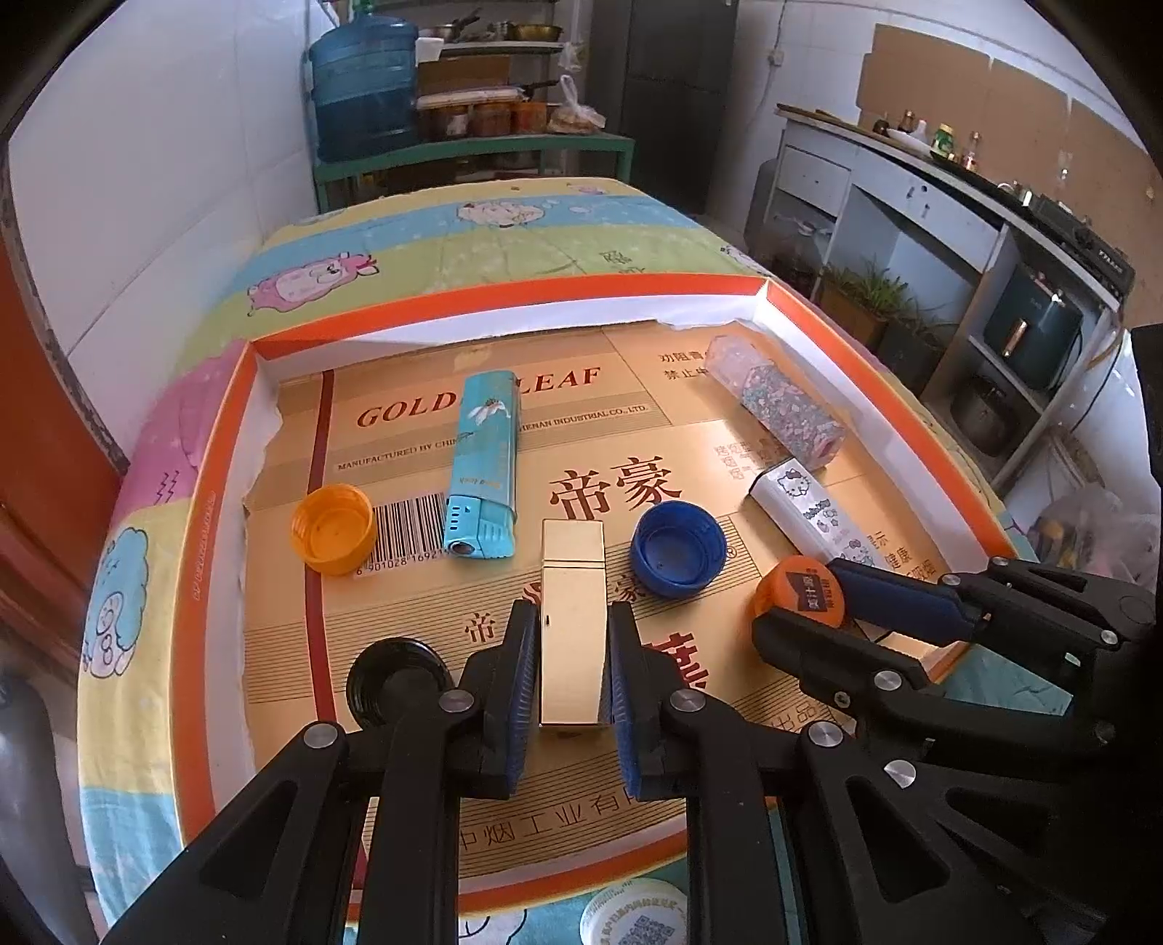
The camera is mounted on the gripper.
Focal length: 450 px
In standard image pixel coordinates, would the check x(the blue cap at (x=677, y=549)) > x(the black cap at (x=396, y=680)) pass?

yes

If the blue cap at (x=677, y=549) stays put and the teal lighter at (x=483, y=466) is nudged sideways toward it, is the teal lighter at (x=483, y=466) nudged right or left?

right

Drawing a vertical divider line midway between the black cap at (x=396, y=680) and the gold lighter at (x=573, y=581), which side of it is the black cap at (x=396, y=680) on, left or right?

left

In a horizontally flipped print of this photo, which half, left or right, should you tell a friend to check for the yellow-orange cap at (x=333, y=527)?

right

